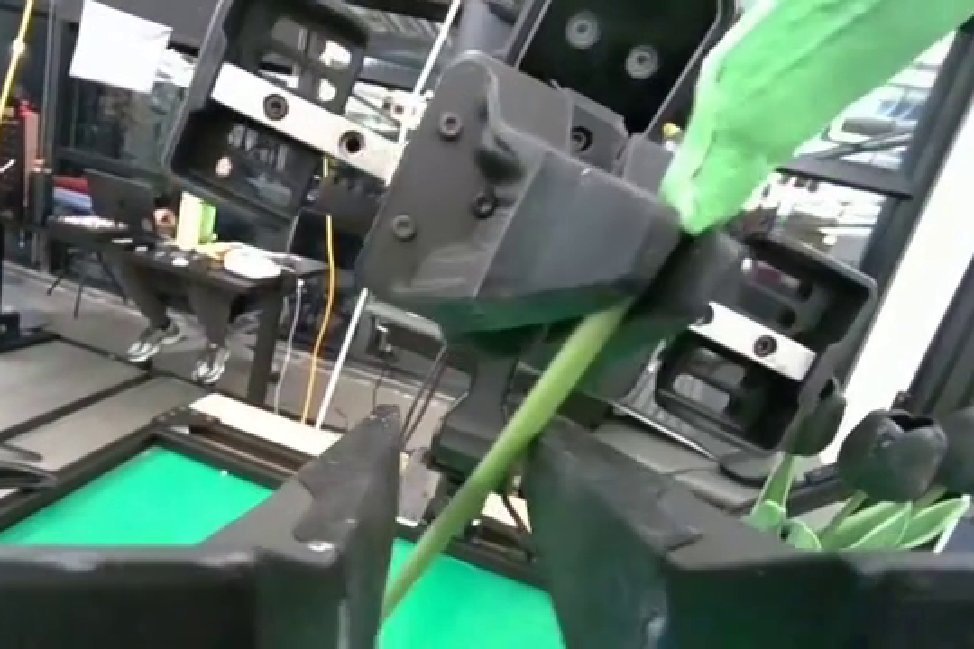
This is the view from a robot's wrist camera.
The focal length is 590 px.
Since the green leaf at pixel x=944, y=512 won't move, the green stem at pixel x=572, y=361 must go to the right in the image to meet it.
The vertical direction in the picture that takes the green leaf at pixel x=944, y=512 to the green stem at pixel x=572, y=361 is up.
Distance to the camera of the green stem at pixel x=572, y=361, compared with the green leaf at pixel x=944, y=512: closer.
